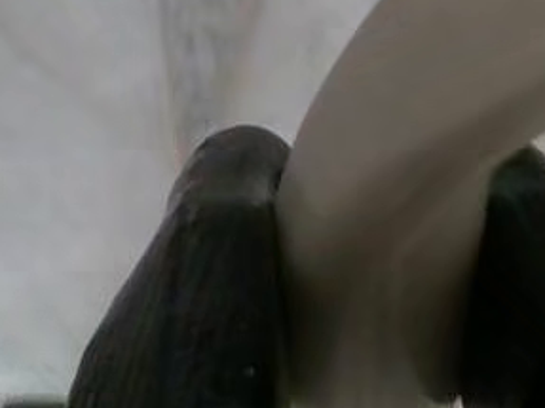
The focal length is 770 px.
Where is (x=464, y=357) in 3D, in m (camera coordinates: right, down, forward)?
(0.019, 0.015, 0.078)

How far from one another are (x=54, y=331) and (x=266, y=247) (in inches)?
23.90

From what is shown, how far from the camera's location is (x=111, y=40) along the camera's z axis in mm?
645

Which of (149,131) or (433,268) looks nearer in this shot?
(433,268)

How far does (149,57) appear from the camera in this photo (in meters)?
0.649

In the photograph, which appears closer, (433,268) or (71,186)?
(433,268)

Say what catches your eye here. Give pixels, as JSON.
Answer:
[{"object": "curved cream plastic strip", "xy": [540, 6]}]

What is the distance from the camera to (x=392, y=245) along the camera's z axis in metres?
0.069

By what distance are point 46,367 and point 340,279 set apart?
609 mm

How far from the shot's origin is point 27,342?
0.632 metres

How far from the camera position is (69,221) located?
2.091 feet

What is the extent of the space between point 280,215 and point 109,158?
59.0 centimetres

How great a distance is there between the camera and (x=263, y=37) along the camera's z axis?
25.98 inches

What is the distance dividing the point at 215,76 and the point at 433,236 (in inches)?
23.58

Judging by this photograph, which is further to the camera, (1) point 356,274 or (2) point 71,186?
(2) point 71,186

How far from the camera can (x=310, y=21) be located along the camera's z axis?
66.5cm

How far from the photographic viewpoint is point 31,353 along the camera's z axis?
2.074 ft

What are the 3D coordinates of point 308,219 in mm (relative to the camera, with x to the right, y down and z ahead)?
(3, 1, 69)
